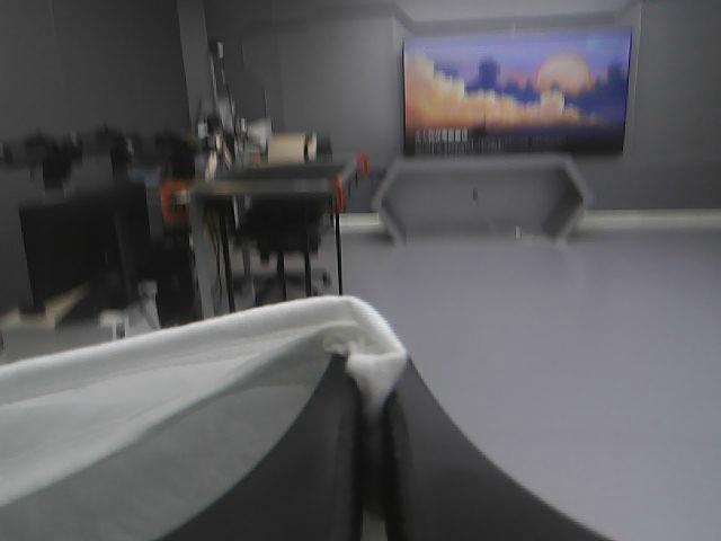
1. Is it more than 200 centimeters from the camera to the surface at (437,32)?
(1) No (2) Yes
(2) Yes
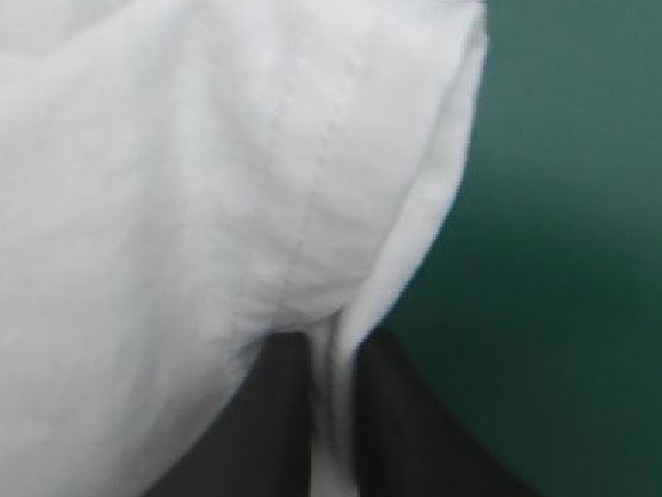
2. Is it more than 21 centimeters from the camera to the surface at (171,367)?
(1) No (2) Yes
(1) No
